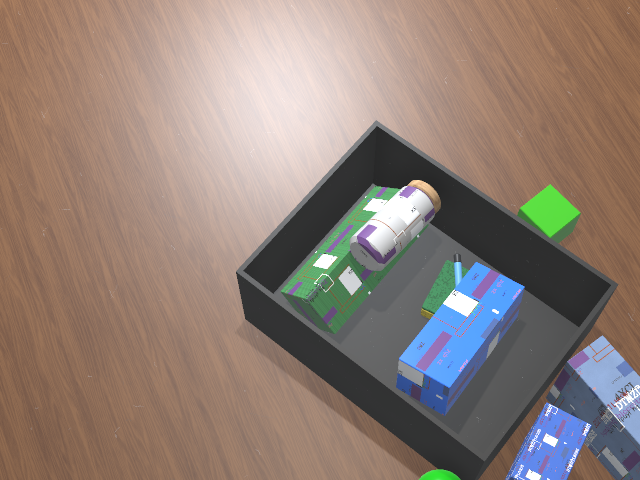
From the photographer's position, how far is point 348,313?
150.3 centimetres

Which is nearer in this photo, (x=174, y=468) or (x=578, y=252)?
(x=174, y=468)

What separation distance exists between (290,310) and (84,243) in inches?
15.90

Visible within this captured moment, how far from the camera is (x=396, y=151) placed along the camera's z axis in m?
1.519

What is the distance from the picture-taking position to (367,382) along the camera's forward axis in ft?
4.523

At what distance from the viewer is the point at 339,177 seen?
150.2 centimetres

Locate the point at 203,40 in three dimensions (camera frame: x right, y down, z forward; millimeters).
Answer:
(-193, -331, 1776)

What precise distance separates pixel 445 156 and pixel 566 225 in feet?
0.755

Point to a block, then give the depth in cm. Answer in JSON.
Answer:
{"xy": [550, 214], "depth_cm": 155.7}

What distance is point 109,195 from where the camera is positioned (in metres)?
1.651

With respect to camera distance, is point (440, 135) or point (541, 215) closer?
point (541, 215)

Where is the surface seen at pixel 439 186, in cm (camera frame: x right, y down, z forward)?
(16.9, -7.6, 151.1)

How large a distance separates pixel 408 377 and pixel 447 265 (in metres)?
0.227

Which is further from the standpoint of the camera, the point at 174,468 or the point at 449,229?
the point at 449,229

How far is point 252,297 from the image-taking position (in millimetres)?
1446

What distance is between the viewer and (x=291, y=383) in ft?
4.974

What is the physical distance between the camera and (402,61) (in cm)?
175.4

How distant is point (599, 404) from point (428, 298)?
0.296 meters
